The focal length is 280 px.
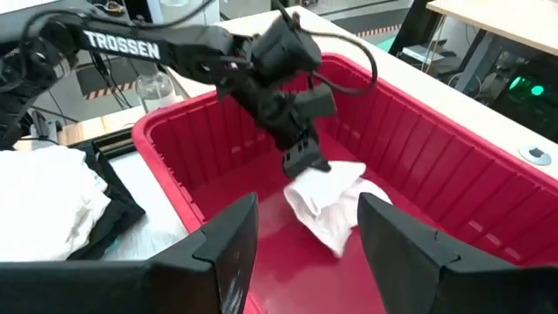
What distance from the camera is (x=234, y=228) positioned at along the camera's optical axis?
7.3cm

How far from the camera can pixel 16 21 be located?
366mm

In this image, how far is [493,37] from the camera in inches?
60.69

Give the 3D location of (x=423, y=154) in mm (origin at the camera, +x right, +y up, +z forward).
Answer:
(258, 6, 513)

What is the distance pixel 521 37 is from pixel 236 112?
1.605 meters

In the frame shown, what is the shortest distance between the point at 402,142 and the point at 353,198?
0.142 metres

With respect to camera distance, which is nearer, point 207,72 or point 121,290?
point 121,290

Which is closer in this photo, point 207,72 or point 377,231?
point 377,231

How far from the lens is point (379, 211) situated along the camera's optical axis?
0.087 meters

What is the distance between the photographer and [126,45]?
361 millimetres

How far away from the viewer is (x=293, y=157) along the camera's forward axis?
14.93 inches

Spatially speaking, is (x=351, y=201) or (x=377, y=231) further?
(x=351, y=201)

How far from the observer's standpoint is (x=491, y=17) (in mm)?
1525

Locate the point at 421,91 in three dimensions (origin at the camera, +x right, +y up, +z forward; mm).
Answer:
(423, 203, 851)

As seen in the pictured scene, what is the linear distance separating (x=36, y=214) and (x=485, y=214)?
0.712 m

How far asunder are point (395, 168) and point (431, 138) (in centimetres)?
11.1

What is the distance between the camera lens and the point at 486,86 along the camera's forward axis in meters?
2.055
